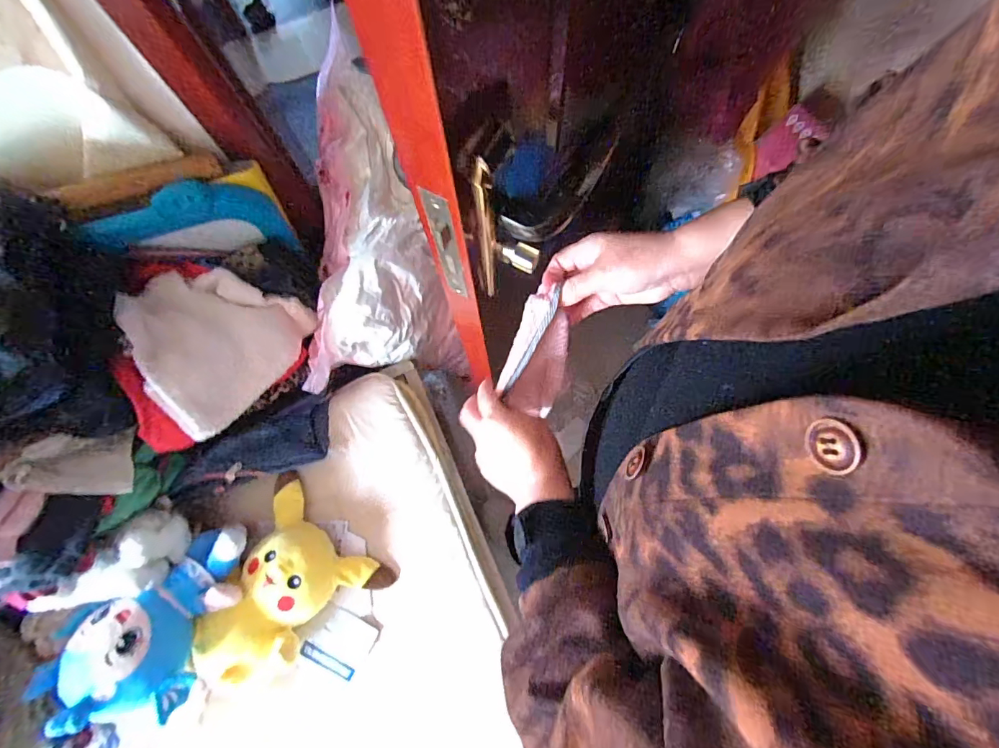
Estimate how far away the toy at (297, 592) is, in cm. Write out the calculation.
Edges: (325, 530), (194, 670)
True size ≈ 30.7 cm
Size in the image = √((325 - 194)² + (670 - 530)²) = 192 px
Focal length ≈ 460 px
Distance from the camera = focal length × true size / size in the image = 460 × 30.7 / 192 = 73.6 cm
